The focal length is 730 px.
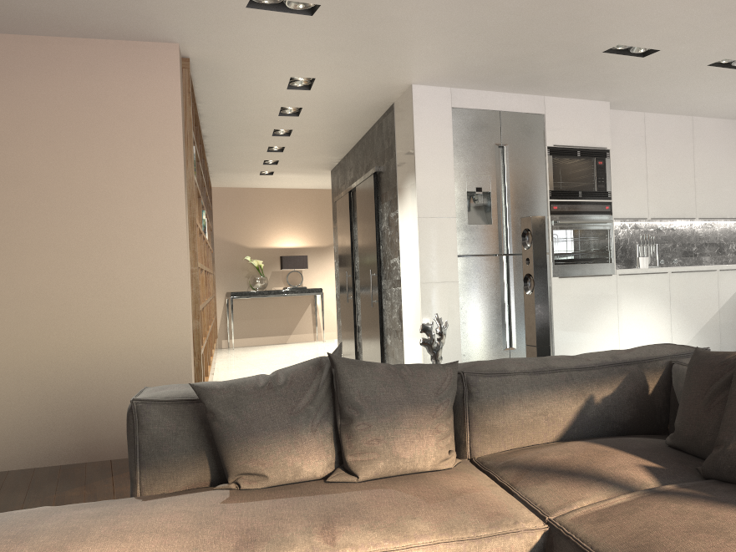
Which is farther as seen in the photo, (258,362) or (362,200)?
(258,362)

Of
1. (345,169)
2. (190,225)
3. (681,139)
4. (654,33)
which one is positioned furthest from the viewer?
(345,169)

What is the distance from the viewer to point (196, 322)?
196 inches

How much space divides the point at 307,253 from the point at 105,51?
7735 mm

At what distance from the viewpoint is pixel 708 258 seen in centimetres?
742

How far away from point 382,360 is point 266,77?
292cm

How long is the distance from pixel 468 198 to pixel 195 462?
4048mm

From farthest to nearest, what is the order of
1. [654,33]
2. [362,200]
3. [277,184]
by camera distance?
[277,184] > [362,200] > [654,33]

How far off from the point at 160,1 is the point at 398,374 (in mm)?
2667

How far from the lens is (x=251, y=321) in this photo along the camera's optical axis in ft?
39.3

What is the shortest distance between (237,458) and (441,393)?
0.65 m

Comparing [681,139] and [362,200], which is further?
[362,200]

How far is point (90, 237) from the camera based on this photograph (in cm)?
461

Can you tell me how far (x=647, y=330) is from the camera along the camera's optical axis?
6413 mm

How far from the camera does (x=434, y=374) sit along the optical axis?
2423mm

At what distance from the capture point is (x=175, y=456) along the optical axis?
2371 mm

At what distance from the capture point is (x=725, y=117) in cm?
702

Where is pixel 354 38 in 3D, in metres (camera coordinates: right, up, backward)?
(-0.08, 1.47, -4.59)

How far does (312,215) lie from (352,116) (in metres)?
5.56

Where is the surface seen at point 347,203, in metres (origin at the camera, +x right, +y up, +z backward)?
(-0.24, 0.85, -8.74)

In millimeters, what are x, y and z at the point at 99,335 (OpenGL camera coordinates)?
(-1568, -350, -4615)

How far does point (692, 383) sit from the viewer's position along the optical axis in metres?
2.28

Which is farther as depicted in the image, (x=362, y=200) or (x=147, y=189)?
(x=362, y=200)
